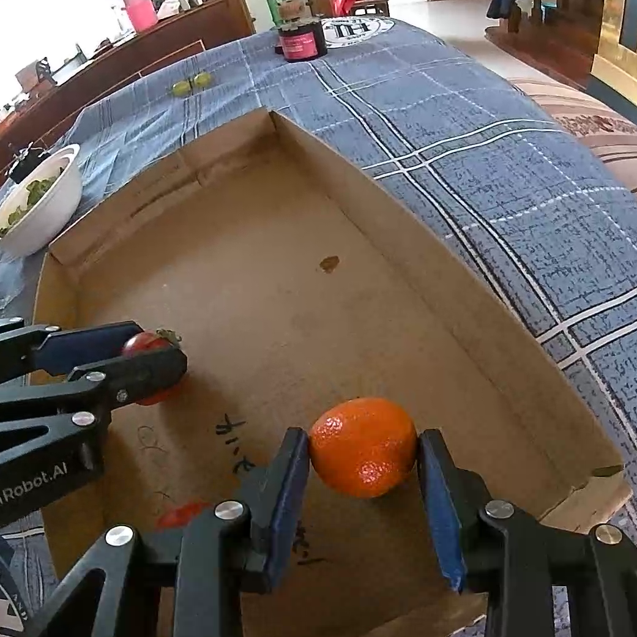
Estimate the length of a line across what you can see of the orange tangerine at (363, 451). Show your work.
Real size ≈ 3.3 cm
Opposite edges: (358, 397), (368, 498)
Size in pixels = √((368 - 358)² + (498 - 397)²) = 101 px
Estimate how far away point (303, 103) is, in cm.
30.3
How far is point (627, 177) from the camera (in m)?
0.40
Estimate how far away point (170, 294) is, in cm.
20.4
